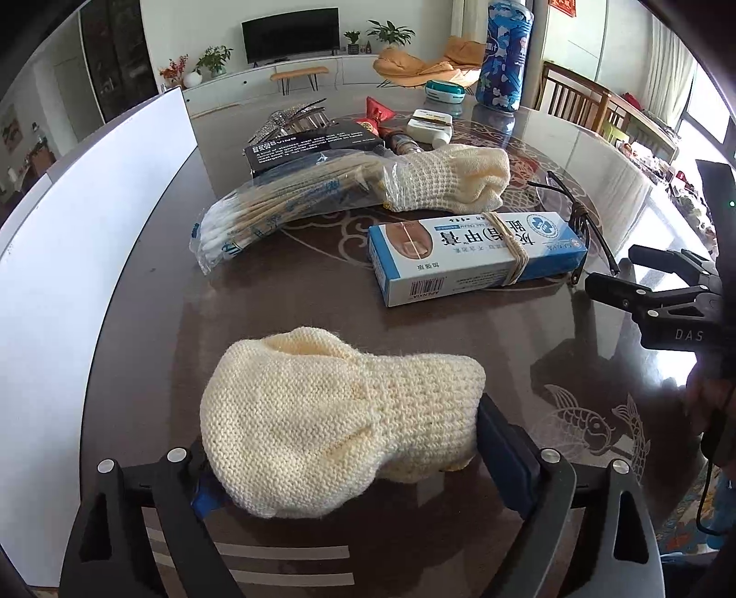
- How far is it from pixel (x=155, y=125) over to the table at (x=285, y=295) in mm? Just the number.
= 262
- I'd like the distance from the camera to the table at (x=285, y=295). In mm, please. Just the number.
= 152
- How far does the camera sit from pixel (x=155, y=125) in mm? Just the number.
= 186
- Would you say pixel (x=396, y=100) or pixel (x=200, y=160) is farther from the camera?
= pixel (x=396, y=100)
